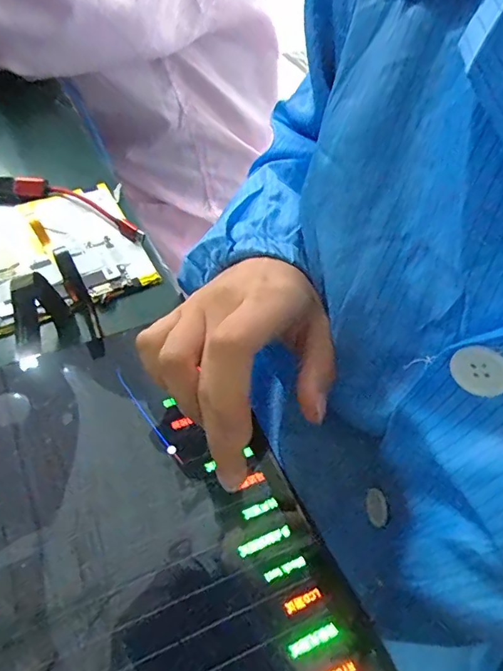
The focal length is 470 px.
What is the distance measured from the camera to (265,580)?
0.194 meters

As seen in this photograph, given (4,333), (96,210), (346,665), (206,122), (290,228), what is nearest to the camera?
(346,665)

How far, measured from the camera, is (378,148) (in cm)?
18.9

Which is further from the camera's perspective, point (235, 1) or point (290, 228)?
point (235, 1)

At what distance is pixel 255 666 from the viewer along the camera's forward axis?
176 mm

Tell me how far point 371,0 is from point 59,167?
0.510 m

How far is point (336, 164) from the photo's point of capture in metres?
0.206

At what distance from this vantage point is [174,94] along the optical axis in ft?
2.090

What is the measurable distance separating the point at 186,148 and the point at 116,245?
37.9 cm

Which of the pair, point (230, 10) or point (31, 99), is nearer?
point (31, 99)

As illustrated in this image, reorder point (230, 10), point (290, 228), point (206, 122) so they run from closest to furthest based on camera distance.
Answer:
point (290, 228) → point (230, 10) → point (206, 122)

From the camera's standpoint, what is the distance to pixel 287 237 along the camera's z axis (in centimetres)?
25.9

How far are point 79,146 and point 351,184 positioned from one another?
20.45 inches

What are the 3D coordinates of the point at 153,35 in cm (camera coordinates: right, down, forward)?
(-10.8, -33.1, 52.6)

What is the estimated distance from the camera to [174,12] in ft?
1.758

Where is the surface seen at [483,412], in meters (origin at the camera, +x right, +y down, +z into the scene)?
(0.083, 0.028, 0.170)

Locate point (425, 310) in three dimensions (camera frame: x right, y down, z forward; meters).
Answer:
(0.068, -0.010, 0.186)

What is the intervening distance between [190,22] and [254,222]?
0.420m

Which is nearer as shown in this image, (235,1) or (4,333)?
(4,333)

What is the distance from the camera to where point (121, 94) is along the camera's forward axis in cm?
61.1

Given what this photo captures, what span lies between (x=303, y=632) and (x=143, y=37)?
57.8 centimetres

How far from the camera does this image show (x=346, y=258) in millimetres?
208

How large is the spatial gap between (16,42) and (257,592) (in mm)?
561
